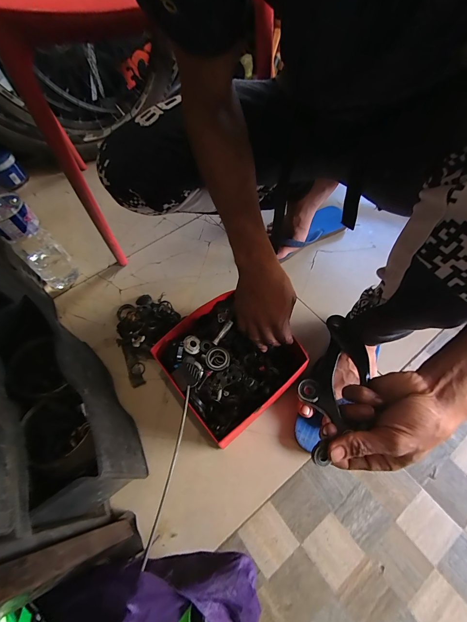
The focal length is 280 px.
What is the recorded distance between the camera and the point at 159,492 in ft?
1.536

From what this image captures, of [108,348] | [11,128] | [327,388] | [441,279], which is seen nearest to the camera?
[441,279]

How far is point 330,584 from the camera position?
1.323 feet

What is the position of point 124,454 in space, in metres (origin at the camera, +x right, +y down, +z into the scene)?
(-0.152, 0.200, 0.398)

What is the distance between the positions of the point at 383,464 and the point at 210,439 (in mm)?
294

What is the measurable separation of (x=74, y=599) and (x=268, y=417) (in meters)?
0.349

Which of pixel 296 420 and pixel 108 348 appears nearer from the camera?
pixel 296 420

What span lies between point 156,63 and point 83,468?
1038 mm

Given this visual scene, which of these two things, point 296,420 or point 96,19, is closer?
point 96,19

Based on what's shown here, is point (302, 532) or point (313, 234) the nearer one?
point (302, 532)

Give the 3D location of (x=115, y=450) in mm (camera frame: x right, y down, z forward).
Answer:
(-154, 182, 372)

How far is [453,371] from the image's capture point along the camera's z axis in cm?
28.4

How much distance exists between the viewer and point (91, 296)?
2.189ft

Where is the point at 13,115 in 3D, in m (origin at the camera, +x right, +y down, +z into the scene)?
(-0.648, -0.575, 0.814)

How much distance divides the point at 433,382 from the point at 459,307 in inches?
3.18

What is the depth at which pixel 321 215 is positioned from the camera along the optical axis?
0.716 m

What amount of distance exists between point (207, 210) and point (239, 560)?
509mm

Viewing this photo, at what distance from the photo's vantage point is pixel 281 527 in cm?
43.7

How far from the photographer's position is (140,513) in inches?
17.88

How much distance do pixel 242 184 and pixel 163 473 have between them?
1.561ft

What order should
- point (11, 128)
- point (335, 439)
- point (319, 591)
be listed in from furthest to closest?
point (11, 128) > point (319, 591) > point (335, 439)

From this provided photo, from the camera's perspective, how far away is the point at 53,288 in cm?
68.7

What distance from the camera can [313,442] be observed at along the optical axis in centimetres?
46.9
